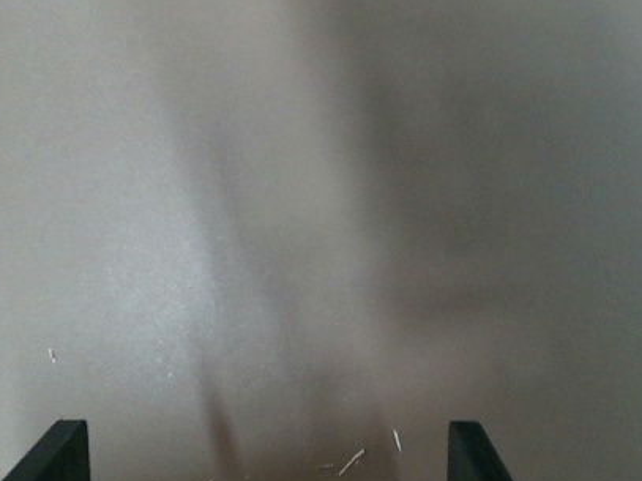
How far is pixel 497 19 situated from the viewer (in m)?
0.277

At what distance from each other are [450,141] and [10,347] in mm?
227

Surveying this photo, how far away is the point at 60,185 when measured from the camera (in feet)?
0.915

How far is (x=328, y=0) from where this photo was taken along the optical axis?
0.899 ft

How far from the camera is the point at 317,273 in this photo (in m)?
0.286

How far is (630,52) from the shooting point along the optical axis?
0.279 meters

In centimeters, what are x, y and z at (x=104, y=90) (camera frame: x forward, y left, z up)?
(27.5, 9.9, 6.9)

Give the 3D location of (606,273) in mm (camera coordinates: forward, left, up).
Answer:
(289, -133, -15)

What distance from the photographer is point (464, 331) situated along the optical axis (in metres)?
0.290

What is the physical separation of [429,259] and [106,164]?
156 millimetres

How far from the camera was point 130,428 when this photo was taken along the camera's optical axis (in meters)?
0.291

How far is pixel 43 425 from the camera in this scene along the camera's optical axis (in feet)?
0.950

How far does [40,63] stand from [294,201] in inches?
5.24

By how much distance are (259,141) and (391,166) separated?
0.062m

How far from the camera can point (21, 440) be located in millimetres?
290

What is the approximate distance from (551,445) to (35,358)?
9.70 inches

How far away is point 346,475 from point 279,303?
88mm

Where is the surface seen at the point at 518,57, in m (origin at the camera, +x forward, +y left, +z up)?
(0.279, -0.091, 0.085)
